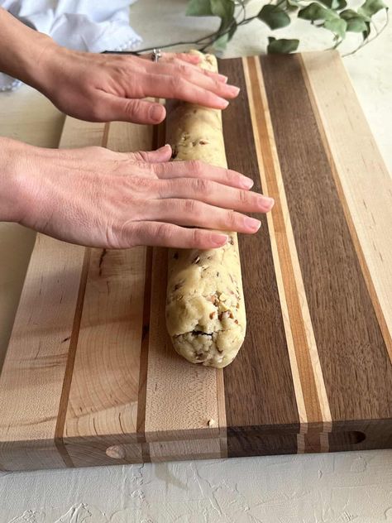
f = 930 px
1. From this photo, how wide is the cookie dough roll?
about 5.1 centimeters
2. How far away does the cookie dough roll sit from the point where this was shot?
about 69.2 centimeters
